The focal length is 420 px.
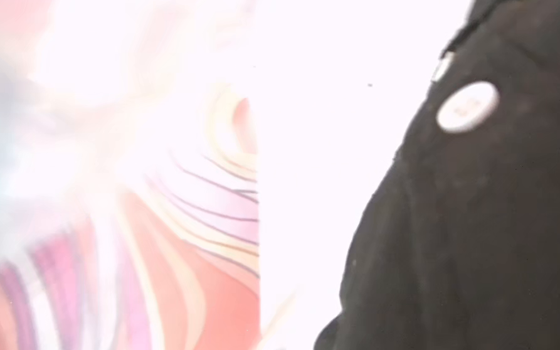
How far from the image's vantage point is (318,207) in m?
0.438

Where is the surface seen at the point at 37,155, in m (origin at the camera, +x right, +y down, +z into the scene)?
(-0.276, -0.028, 0.583)

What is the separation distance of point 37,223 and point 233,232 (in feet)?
0.725

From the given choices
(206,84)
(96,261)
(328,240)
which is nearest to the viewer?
(328,240)

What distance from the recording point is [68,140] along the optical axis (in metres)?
0.596

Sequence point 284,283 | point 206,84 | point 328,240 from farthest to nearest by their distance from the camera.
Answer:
point 206,84
point 284,283
point 328,240

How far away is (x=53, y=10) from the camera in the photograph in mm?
614

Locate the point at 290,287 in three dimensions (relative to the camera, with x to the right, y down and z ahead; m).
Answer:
(0.017, 0.113, 0.497)

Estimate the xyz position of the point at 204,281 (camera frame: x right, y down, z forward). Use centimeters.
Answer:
(-9.1, 12.7, 62.2)

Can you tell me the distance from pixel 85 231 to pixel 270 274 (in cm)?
22.6

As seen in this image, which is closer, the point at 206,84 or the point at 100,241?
the point at 100,241

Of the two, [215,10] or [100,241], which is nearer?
[100,241]

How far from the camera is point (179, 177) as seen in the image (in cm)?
63.1

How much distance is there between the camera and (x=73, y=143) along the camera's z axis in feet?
1.961

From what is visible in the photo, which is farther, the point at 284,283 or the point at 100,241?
the point at 100,241

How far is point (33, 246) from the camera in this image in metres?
0.568

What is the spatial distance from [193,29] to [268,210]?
291 millimetres

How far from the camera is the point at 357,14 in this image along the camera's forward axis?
0.371 metres

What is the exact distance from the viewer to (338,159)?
40.0 cm

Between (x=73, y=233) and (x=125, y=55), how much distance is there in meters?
0.224

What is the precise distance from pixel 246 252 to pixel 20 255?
250mm

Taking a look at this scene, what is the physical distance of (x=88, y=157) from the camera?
1.969ft

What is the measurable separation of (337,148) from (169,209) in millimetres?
297
